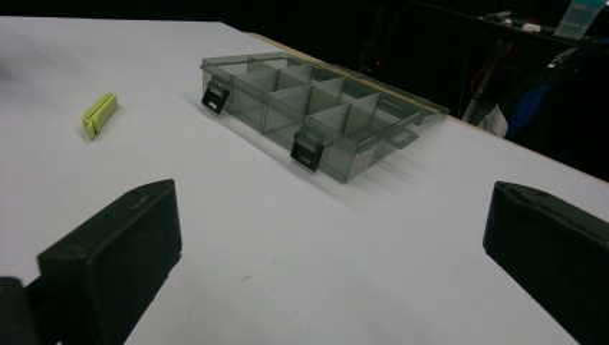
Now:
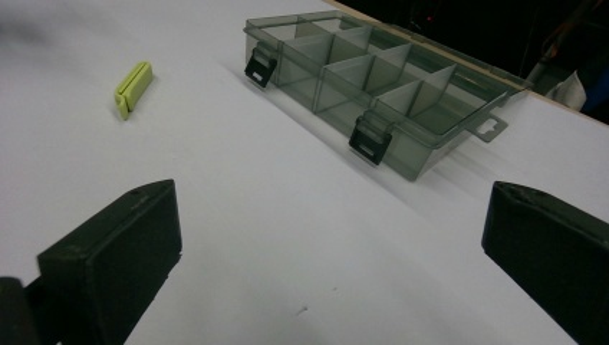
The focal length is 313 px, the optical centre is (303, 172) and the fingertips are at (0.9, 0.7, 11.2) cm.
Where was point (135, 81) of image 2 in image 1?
[101, 108]
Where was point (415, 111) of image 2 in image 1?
[350, 130]
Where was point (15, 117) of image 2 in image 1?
out of view
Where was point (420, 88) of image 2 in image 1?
[349, 110]
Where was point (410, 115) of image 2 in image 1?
[344, 134]
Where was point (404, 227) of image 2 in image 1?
[336, 218]
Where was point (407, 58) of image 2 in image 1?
[342, 89]
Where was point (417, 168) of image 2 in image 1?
[346, 172]
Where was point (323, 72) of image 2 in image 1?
[267, 98]
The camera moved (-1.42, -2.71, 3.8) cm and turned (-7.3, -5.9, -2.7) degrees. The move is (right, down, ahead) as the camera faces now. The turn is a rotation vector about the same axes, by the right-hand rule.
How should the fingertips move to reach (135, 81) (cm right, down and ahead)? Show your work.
Same point in image 1: (101, 108)
Lens distortion: small
Without the rotation = (101, 108) rotated by (7.3, 5.9, 2.7) degrees = (142, 62)
Parallax in y = 62 − 81 = -19 px
Pixels from centre = 62 − 172 = -110 px
Depth = (focal length × move down − pixels from centre × move ahead) / parallax = (313 × (-2.71) − (-110) × 3.8) / (-19) = (-848.23 − (-418)) / (-19) = -430.23 / (-19) = 22.6 cm
Right of the camera ≈ -12.3 cm
Down from the camera ≈ -6.6 cm
Offset = (right, down, depth) − fingertips = (-12.3, -6.6, 22.6) − (0.9, 0.7, 11.2) = (-13.2, -7.3, 11.4) cm
Between the fingers? no
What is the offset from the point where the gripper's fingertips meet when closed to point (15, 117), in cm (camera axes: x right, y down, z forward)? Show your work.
Same point in image 1: out of view, so can't triangulate
Depth by eye ≈ 19.6 cm
Right of the camera ≈ -18.3 cm
Down from the camera ≈ -3.5 cm
Offset = (right, down, depth) − fingertips = (-18.3, -3.5, 19.6) − (0.9, 0.7, 11.2) = (-19.2, -4.2, 8.4) cm
Between the fingers? no
